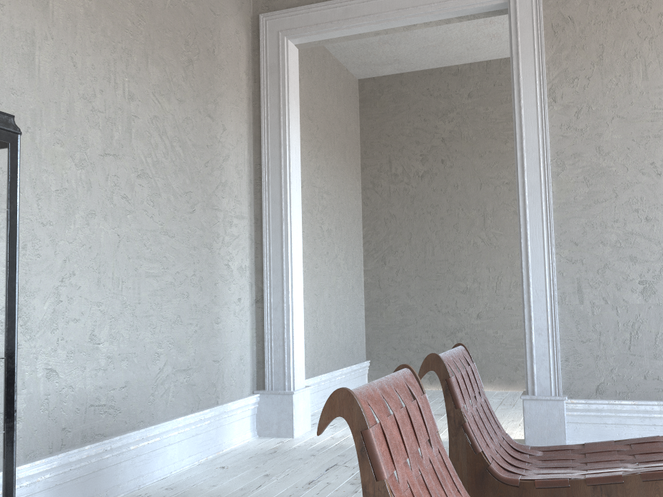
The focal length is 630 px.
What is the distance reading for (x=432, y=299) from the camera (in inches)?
250

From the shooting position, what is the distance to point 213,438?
12.6 ft

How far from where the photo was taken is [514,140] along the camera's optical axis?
3875 mm

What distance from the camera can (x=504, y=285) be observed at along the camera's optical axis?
240 inches

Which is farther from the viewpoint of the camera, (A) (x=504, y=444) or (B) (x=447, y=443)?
(B) (x=447, y=443)

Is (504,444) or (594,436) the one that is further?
(594,436)

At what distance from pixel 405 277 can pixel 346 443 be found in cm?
275

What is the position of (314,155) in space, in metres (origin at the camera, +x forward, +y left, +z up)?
(5.59, 0.15, 0.82)

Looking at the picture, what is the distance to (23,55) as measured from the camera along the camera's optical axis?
2.72 metres

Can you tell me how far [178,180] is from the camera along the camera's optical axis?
3.68 m

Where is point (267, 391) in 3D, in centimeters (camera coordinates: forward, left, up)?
(431, 43, -97)

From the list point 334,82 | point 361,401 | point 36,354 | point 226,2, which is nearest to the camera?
point 361,401

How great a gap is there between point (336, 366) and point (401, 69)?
312 cm

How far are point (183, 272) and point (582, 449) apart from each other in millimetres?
2342

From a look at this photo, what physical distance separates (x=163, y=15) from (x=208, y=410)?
7.48ft

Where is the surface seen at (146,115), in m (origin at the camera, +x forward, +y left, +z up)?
(3.45, 0.99, 0.71)

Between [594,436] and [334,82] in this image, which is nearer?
[594,436]

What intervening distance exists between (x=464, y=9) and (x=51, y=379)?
3.22m

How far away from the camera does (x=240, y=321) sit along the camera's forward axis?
167 inches

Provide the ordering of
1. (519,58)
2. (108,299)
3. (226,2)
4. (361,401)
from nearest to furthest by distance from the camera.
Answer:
(361,401) → (108,299) → (519,58) → (226,2)

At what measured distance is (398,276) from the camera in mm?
6512

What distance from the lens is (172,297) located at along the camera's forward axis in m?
3.57

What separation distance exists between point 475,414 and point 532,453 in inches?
13.2
